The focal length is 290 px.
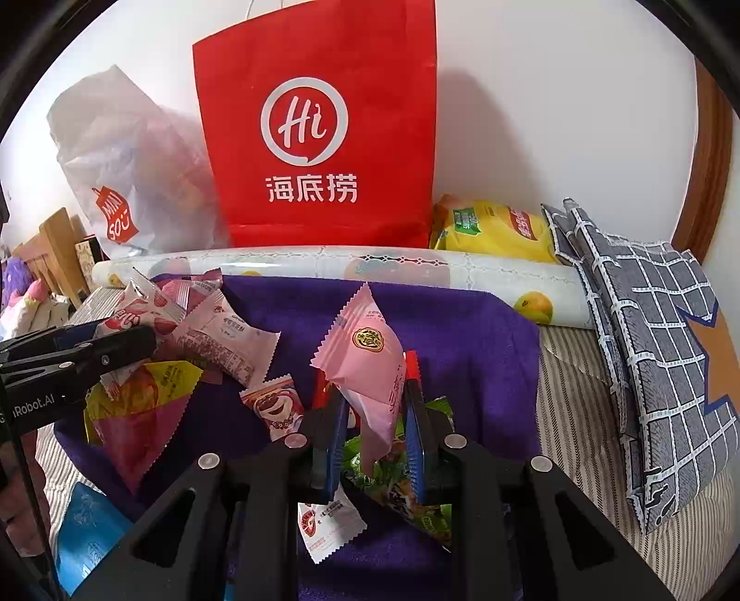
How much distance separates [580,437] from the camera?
151mm

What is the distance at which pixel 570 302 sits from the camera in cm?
20.8

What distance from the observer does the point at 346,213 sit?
0.248 meters

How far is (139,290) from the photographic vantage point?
0.438ft

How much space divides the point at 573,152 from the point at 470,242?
0.734ft

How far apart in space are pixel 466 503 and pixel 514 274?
0.206 m

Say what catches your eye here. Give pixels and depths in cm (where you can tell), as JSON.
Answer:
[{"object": "grey checked cloth", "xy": [648, 347]}, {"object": "yellow bag", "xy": [495, 227], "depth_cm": 26.8}, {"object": "pink sealed packet", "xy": [366, 352], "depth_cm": 10.5}, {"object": "green packet", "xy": [398, 481], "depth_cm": 10.2}]

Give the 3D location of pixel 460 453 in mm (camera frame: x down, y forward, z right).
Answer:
(39, 71, 24)

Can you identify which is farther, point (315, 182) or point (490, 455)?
point (315, 182)

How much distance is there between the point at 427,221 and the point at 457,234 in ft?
0.112

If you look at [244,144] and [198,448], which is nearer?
[198,448]

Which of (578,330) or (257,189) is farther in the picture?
(257,189)

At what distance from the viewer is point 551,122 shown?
243 millimetres

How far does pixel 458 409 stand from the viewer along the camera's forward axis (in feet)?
0.547

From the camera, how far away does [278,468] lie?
0.064 meters

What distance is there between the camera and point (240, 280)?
0.754 feet

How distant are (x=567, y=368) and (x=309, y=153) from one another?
0.286 m

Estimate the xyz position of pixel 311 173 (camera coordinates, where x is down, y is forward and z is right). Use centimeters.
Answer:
(-12.7, 22.8, -5.7)
